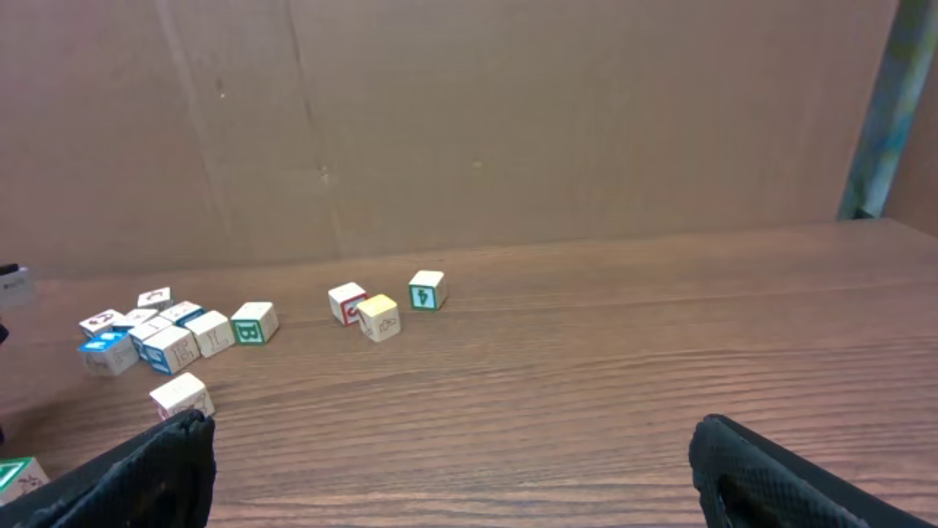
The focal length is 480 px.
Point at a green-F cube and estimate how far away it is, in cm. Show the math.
Location: (428, 283)
Opposite edges: (427, 272), (427, 310)
Size in the image = 310 - 272 = 38 px
Actual size ≈ 3.9 cm
Distance from the camera = focal length * actual size / size in the image = 480 * 3.9 / 38 = 49.3 cm
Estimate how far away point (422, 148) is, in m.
0.58
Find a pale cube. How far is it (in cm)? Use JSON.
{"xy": [181, 396], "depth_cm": 35.7}
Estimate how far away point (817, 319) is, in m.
0.43
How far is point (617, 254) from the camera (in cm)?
58.8
